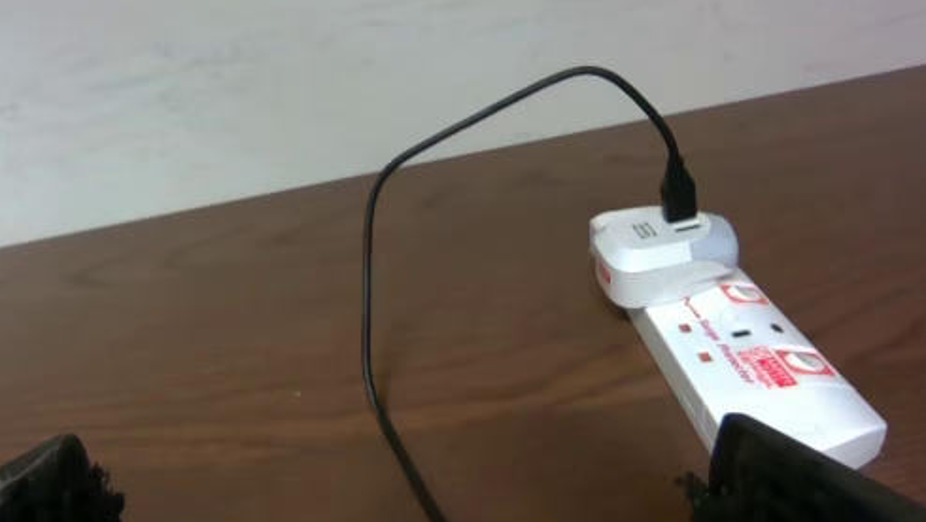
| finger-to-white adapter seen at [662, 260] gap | 26.6 centimetres |
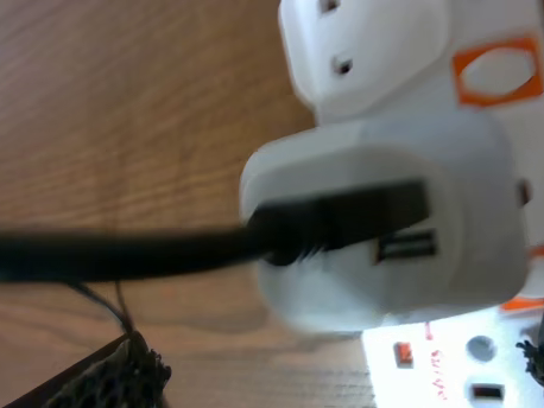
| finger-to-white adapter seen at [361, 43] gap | 8.4 centimetres |
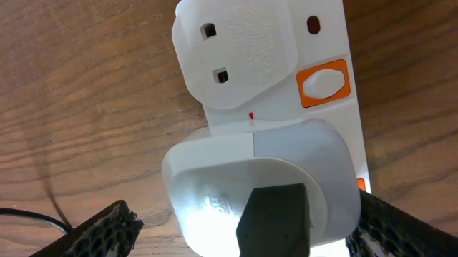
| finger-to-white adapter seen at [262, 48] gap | 6.7 centimetres |
